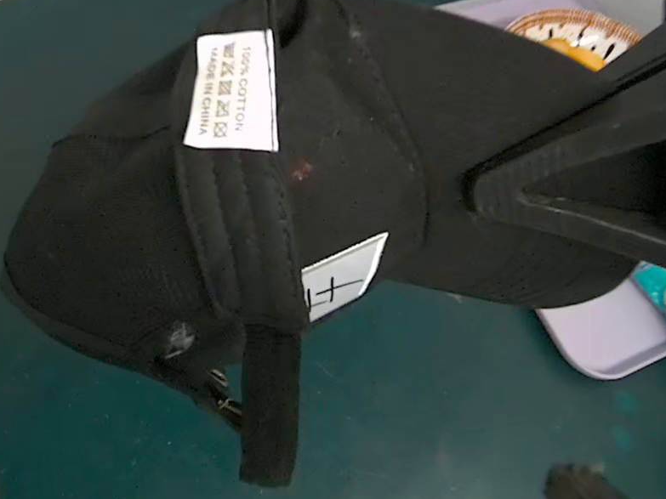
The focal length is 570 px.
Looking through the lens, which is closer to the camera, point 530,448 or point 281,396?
point 281,396

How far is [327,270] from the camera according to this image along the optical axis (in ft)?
0.597

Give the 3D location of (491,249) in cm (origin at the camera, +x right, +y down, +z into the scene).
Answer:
(5.2, -0.2, 20.2)

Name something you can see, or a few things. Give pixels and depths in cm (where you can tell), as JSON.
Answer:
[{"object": "white care label", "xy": [230, 87], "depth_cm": 13.8}, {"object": "back strap", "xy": [267, 411]}]

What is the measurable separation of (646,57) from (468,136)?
0.056 m

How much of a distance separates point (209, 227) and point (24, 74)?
470 millimetres

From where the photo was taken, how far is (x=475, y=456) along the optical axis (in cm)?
44.9

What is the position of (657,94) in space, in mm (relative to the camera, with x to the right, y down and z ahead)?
(86, -40, 162)

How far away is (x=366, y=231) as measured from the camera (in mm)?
176

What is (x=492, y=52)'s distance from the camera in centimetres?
16.7

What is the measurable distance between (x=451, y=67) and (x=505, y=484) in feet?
1.166

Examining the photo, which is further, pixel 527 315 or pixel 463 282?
pixel 527 315

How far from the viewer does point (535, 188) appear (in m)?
0.180

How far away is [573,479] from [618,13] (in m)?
0.679

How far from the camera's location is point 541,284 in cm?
21.7

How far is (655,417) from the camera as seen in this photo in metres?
0.491

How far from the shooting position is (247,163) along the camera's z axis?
0.442 ft
